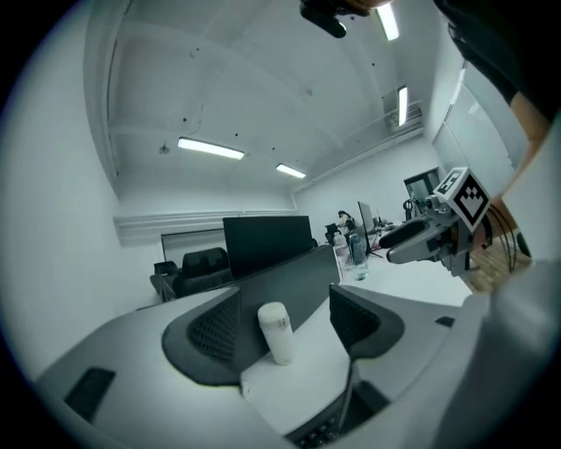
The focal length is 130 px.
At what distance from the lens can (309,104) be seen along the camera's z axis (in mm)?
2083

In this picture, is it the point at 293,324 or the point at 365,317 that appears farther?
the point at 293,324

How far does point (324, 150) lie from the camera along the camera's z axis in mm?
3622

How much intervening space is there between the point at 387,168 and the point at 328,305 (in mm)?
4217

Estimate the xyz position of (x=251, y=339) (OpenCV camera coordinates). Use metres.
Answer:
(-0.084, 0.305, 0.281)

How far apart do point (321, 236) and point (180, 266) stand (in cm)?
407.1

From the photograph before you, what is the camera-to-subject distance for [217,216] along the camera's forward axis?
2906 millimetres

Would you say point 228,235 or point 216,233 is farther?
point 216,233

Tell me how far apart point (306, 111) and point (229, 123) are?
1.546 m

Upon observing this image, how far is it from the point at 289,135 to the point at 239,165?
4.832ft

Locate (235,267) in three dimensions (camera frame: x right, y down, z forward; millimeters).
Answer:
(-175, 159, 458)

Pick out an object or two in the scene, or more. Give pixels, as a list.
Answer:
- keyboard (321, 429)

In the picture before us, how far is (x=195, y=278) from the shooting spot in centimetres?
78.2

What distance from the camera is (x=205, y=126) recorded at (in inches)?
75.39

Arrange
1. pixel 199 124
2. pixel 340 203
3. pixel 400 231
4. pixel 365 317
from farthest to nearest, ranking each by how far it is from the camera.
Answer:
pixel 340 203 > pixel 199 124 > pixel 400 231 > pixel 365 317

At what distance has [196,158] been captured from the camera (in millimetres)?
2421

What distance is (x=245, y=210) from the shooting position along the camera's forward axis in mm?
3357

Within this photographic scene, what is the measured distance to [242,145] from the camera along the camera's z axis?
2.664 m
